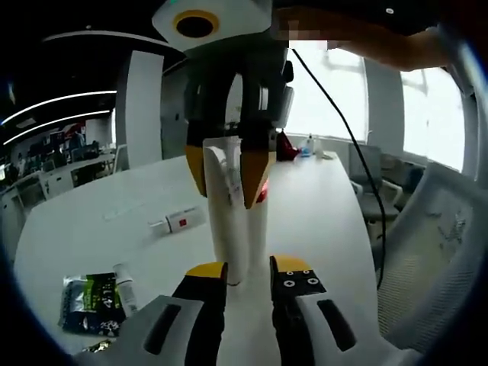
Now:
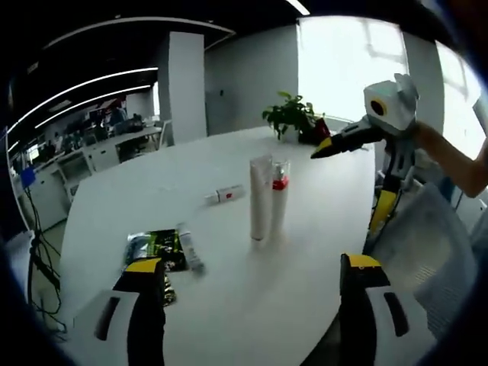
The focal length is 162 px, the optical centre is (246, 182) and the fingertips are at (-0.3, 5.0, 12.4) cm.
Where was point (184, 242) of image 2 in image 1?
[124, 293]
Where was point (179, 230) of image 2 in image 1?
[118, 275]
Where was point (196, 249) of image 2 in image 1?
[139, 303]
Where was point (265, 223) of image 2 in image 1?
[239, 259]
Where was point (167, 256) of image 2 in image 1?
[107, 313]
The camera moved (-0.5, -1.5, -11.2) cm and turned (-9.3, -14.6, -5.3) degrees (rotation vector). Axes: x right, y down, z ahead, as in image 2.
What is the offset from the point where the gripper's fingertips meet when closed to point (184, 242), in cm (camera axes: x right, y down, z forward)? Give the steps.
Match in image 1: (124, 293)
Lens distortion: too large to triangulate
Estimated depth ~ 28.2 cm
Right of the camera ~ -12.0 cm
Down from the camera ~ 11.5 cm
From the fingertips = (right, down, depth) - fingertips = (-12.0, 11.5, 28.2) - (-0.3, 5.0, 12.4) = (-11.7, 6.5, 15.8) cm
Is that point where the fingertips would close? no
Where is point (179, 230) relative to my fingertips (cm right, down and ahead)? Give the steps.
Match in image 1: (118, 275)
Lens distortion: too large to triangulate
Estimated depth ~ 31.1 cm
Right of the camera ~ -14.3 cm
Down from the camera ~ 10.1 cm
From the fingertips = (right, down, depth) - fingertips = (-14.3, 10.1, 31.1) - (-0.3, 5.0, 12.4) = (-14.0, 5.1, 18.7) cm
Is that point where the fingertips would close? no
